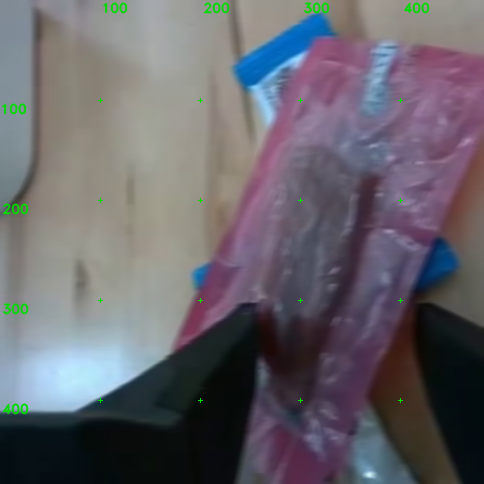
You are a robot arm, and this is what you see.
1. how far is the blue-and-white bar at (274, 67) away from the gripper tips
82 mm
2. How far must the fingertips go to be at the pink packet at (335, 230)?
23 mm
